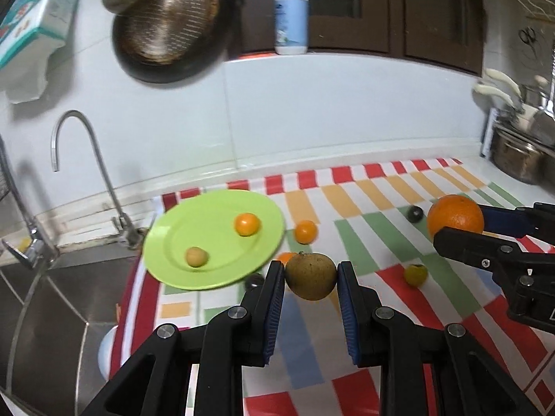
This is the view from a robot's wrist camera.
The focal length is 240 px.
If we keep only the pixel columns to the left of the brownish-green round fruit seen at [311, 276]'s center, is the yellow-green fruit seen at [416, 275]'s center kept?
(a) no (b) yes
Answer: (a)
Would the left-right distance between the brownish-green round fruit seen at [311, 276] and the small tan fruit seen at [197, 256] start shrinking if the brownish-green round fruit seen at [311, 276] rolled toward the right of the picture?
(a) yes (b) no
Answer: (b)
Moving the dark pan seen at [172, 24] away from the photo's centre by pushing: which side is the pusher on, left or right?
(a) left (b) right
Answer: (b)
